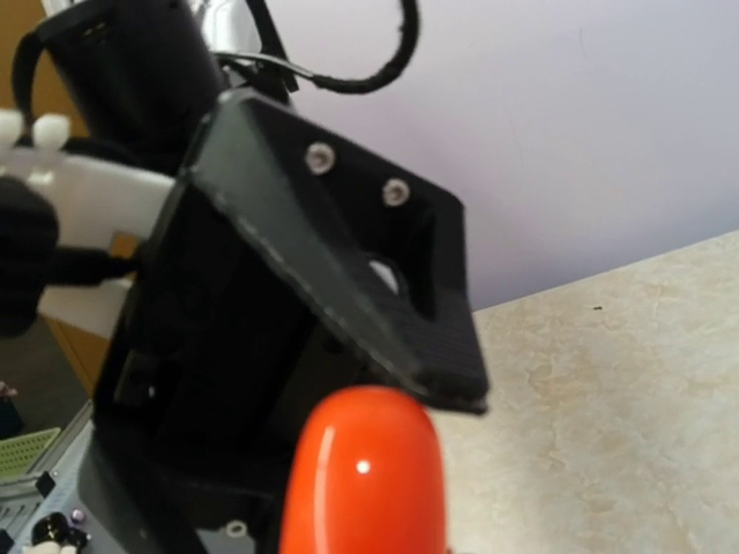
Query: 5.6 centimetres: is the case at (364, 474) farther than that from the camera?
Result: yes
Query: The spot at pixel (154, 126) is how far from the camera? No need to be exact. Spell it out.
Result: nineteen centimetres
Query: Which lies at the greater depth: the spot at pixel (558, 240) or the spot at pixel (213, 441)?
Result: the spot at pixel (558, 240)
Query: Camera-to-spot at pixel (677, 210) range? No need to be exact. Spell it out.
Result: seventy-five centimetres
Query: From the camera's point of view, is the spot at pixel (329, 27) or the spot at pixel (98, 294) farther away?
Result: the spot at pixel (329, 27)
Query: is the camera less than 30 centimetres away from the spot at pixel (610, 87)
Result: no
Query: How far would I have to move to get from the case at (364, 474) to the spot at pixel (213, 441) in a straight line? No need to be exact. Spell it out.
Result: ten centimetres
Query: What's the 3D distance the spot at pixel (329, 27) to the spot at pixel (558, 240)? No need to be exact. Spell it out.
Result: forty-one centimetres
